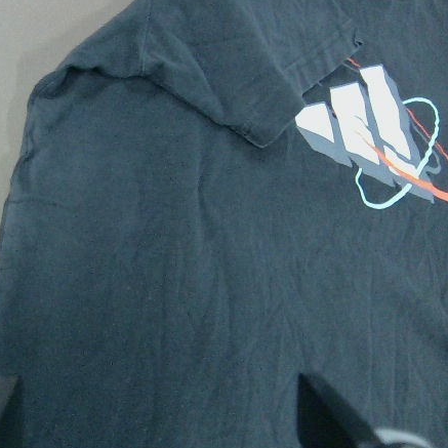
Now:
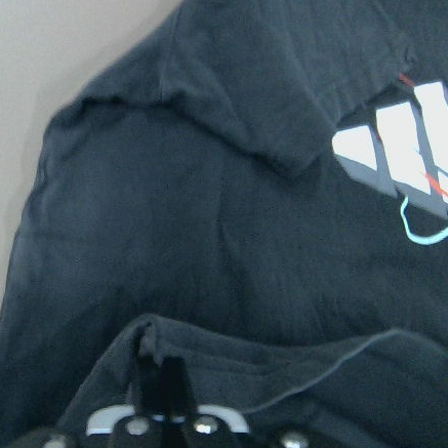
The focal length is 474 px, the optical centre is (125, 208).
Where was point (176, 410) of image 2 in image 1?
on the gripper
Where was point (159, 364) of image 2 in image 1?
on the gripper
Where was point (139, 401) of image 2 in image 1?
on the gripper
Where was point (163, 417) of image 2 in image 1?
on the gripper
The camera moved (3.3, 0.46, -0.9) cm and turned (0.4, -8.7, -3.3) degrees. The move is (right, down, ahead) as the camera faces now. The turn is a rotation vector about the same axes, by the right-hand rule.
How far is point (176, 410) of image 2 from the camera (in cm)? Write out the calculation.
In image 1: it moves with the camera, so can't triangulate
Depth by eye ≈ 12.3 cm
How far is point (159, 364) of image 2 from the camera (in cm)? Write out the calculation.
In image 1: it moves with the camera, so can't triangulate
Depth by eye ≈ 14.9 cm
